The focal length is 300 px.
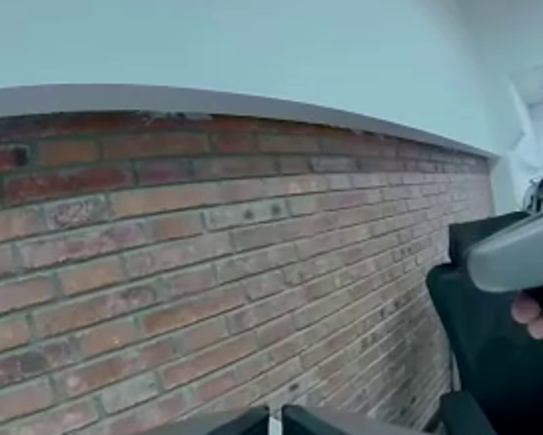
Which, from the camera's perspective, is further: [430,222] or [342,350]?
[430,222]

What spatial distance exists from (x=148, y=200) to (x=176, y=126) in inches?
6.78

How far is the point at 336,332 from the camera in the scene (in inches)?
31.96

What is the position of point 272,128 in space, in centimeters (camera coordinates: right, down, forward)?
(0.2, -23.3, 78.6)

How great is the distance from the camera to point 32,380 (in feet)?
1.217

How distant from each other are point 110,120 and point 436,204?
56.44 inches

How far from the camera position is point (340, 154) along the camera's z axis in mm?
952

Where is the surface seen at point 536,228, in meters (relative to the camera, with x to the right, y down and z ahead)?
(0.115, 0.001, 0.106)

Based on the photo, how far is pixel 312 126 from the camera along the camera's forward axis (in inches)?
34.88

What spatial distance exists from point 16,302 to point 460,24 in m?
3.237

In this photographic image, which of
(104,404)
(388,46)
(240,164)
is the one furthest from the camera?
(388,46)

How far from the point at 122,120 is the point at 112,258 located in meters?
0.265

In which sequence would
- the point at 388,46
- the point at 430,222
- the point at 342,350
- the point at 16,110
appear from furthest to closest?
the point at 430,222 → the point at 388,46 → the point at 342,350 → the point at 16,110

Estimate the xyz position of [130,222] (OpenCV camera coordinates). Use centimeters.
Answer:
(-26.1, 0.4, 53.3)

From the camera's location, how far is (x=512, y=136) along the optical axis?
87.69 inches

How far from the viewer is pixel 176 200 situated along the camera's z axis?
59.6 cm

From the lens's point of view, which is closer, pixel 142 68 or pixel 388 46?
pixel 142 68

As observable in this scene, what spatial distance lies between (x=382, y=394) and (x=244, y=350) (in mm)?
637

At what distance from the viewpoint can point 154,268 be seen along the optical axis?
0.543 m

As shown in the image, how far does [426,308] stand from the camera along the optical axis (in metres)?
1.189

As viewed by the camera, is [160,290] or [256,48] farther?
[256,48]

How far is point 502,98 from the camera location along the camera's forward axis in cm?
225.5

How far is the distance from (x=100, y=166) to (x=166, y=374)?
41.0 centimetres
